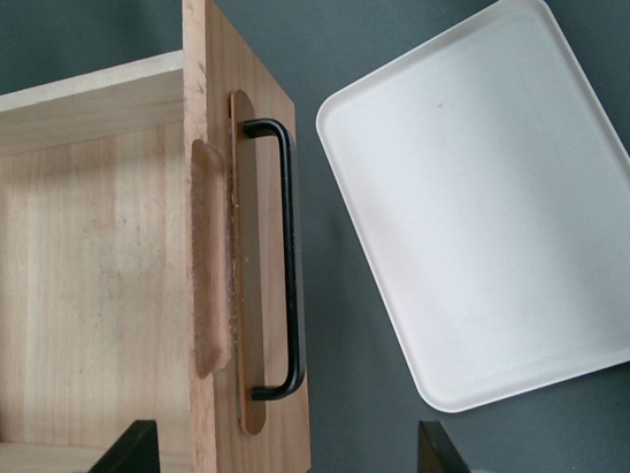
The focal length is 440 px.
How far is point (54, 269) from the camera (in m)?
0.391
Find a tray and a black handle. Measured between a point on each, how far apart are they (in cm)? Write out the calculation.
Tray: at (514, 235), depth ≈ 45.4 cm
Black handle: at (258, 127), depth ≈ 26.6 cm
Difference across the image ≈ 24.6 cm
Depth difference = 45.4 − 26.6 = 18.8 cm
Distance = √(difference across the image² + depth difference²) = √(24.6² + 18.8²) = 31.0 cm
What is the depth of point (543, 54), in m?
0.454
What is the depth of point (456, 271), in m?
0.472
